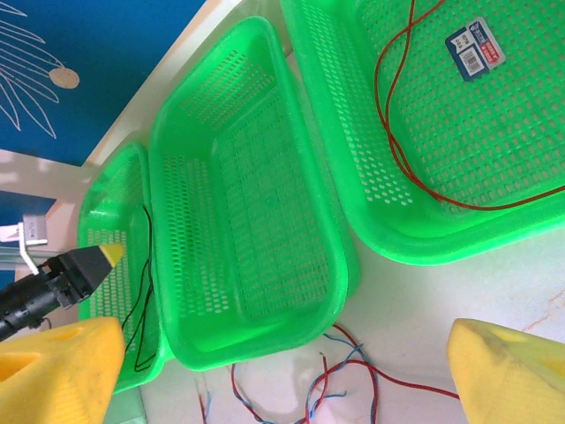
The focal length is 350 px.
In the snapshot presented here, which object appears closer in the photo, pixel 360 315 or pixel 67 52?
pixel 360 315

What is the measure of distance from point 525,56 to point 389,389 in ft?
1.04

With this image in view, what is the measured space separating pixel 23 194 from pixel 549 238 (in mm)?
804

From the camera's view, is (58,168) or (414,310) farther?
(58,168)

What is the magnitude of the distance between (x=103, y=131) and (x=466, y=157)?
20.89 inches

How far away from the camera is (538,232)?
19.3 cm

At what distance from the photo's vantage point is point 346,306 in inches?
14.62

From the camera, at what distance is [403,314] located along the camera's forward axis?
13.01 inches

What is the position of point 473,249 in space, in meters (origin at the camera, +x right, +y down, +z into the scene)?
(0.118, 0.023, 0.212)

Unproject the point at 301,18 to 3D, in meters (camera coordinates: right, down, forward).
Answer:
(0.021, -0.200, 0.355)

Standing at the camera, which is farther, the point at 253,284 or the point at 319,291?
the point at 253,284

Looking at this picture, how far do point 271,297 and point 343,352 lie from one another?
0.12 meters

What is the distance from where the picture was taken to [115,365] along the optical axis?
0.09m

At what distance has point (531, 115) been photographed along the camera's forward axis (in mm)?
281

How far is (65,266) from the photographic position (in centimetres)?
42.3

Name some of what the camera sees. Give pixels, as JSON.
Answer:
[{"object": "dark red wire", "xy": [379, 88]}]

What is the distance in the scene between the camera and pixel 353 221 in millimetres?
272

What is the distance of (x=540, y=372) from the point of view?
65mm
